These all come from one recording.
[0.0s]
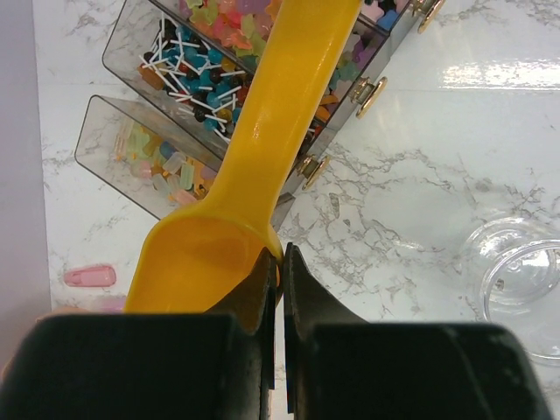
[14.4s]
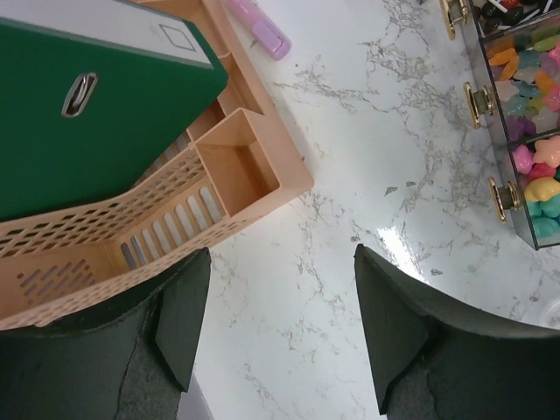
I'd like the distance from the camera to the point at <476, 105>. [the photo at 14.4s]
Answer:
278mm
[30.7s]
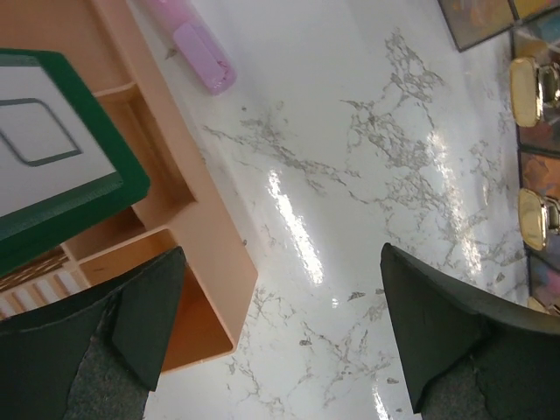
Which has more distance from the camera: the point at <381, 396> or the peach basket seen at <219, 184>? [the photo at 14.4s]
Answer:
the peach basket seen at <219, 184>
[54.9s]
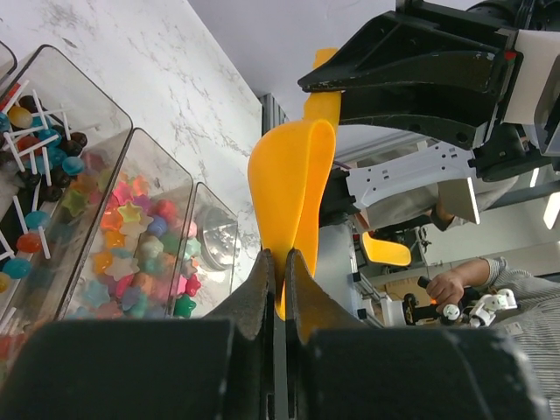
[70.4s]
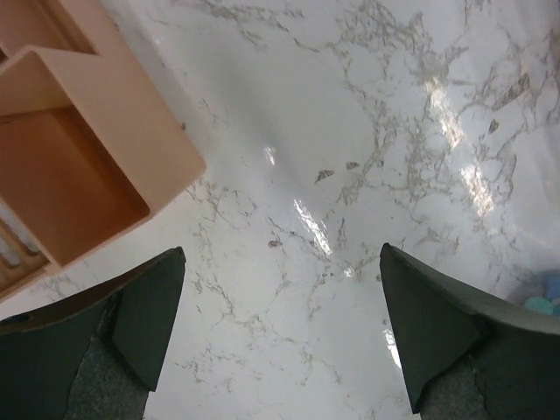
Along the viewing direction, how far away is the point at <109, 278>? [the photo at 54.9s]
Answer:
280mm
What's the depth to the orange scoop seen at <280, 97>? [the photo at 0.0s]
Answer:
107mm
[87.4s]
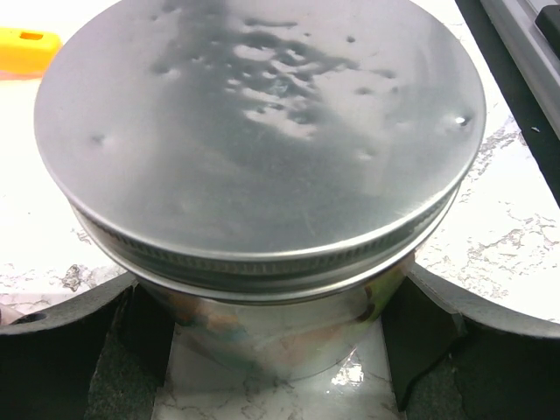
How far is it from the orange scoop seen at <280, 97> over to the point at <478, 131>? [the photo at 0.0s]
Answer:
259mm
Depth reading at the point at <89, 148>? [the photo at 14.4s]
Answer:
276mm
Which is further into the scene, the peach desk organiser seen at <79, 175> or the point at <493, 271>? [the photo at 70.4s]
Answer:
the point at <493, 271>
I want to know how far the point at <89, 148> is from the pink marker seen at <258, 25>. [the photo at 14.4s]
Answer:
223mm
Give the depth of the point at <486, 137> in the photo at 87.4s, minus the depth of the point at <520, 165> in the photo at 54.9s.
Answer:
-292mm
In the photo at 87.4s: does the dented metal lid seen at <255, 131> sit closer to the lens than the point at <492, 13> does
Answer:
yes
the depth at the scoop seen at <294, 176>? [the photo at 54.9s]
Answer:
162mm
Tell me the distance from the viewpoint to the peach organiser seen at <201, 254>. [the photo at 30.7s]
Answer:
198mm
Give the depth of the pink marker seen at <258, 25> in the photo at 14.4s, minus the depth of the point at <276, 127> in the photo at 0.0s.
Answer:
262mm
